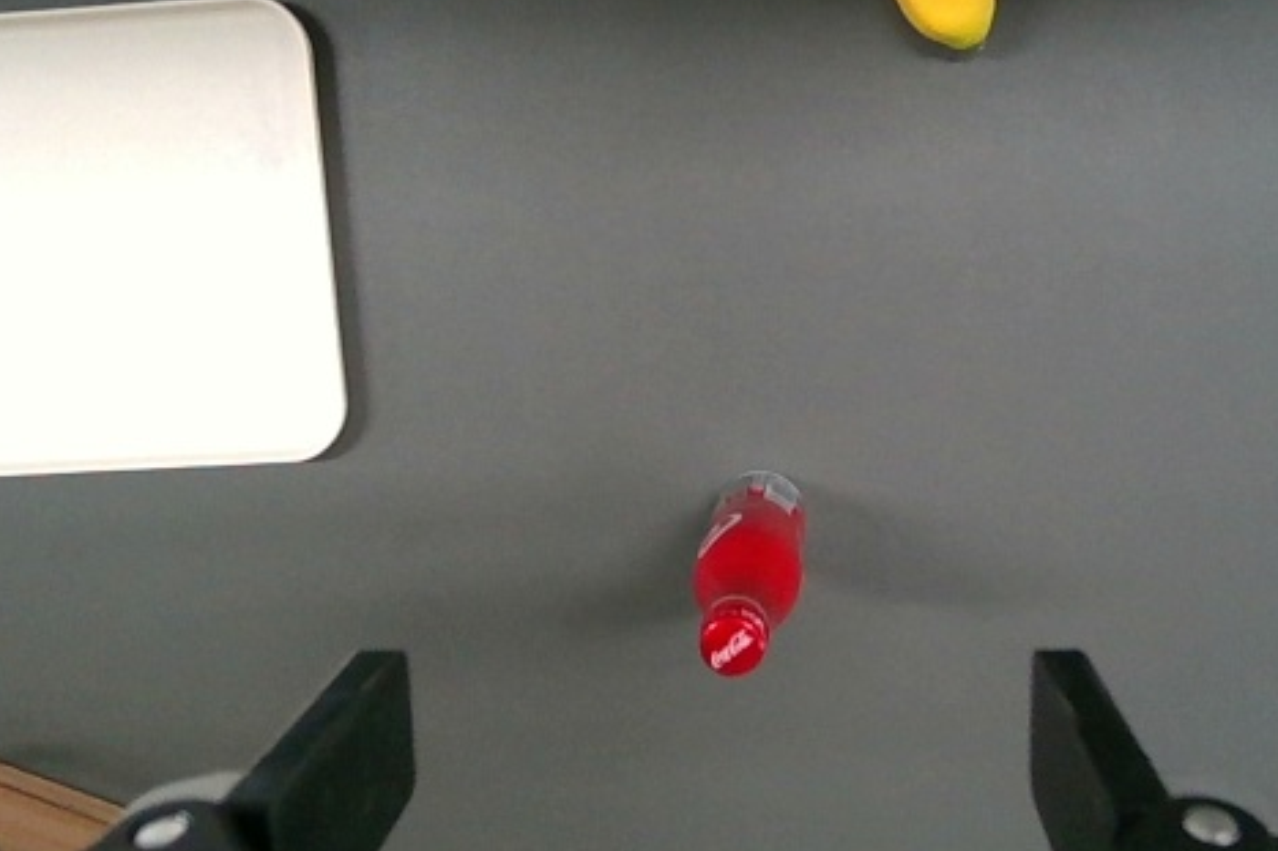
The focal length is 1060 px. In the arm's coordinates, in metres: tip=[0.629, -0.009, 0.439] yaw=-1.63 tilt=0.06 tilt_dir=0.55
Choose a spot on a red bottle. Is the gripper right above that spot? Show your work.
Red bottle: at (748, 559)
Where the gripper would land: (792, 338)
Error right in the image: about -0.018 m
Error up in the image: about -0.088 m
Image right, in the arm's axes = (cos(yaw), sin(yaw)) = (cos(-1.63), sin(-1.63)) = (-0.059, -0.998)
Image up, in the arm's axes = (-sin(yaw), cos(yaw)) = (0.998, -0.059)
Move = error right * image right + error up * image up = -0.018 * (-0.059, -0.998) + (-0.088) * (0.998, -0.059) = (-0.087, 0.023) m
New position = tip + move = (0.629, -0.009) + (-0.087, 0.023) = (0.542, 0.014) m
Length of the move = sqrt((-0.087)^2 + 0.023^2) = 0.090 m
Lined up (within 0.02 m)? 0.090 >= 0.02, so no
